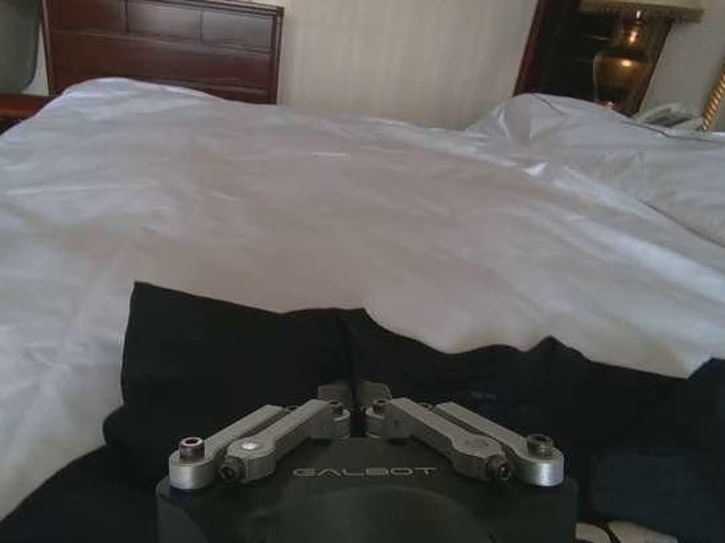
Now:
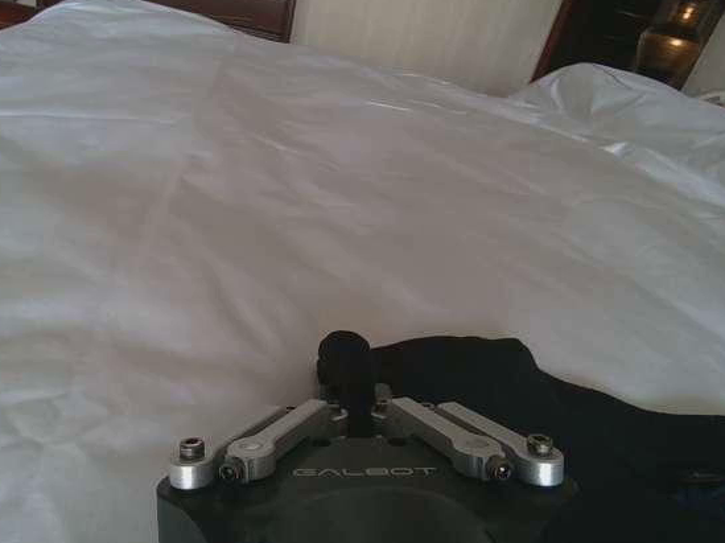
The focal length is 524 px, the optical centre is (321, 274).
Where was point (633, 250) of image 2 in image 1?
[496, 250]
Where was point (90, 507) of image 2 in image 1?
[75, 392]
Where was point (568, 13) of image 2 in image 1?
[536, 42]
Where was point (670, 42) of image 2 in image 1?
[620, 64]
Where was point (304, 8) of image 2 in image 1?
[290, 62]
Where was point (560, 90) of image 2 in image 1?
[506, 119]
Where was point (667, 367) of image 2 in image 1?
[476, 325]
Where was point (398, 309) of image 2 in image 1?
[282, 298]
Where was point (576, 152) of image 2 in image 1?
[490, 176]
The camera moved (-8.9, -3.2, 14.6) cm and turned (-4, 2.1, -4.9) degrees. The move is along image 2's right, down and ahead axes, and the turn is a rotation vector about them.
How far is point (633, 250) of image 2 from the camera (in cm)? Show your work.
Match in image 1: (496, 250)
Lens distortion: small
With the camera's turn undone = (496, 250) rotated by (4, -2.1, 4.9) degrees = (479, 228)
Parallax in x = 479 - 633 = -154 px
Pixels from centre = 479 - 321 = 158 px
Depth = (focal length * move right - pixels from centre * move ahead) / parallax = (524 * (-8.9) - 158 * 14.6) / (-154) = (-4663.6 - 2306.8) / (-154) = -6970.4 / (-154) = 45.3 cm
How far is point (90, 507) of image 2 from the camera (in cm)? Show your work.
Match in image 1: (75, 392)
Lens distortion: small
With the camera's turn undone = (75, 392) rotated by (4, -2.1, 4.9) degrees = (47, 334)
Parallax in y = 334 - 507 = -173 px
Pixels from centre = 334 - 274 = 60 px
Depth = (focal length * move down - pixels from centre * move ahead) / parallax = (524 * (-3.2) - 60 * 14.6) / (-173) = (-1676.8 - 876) / (-173) = -2552.8 / (-173) = 14.8 cm
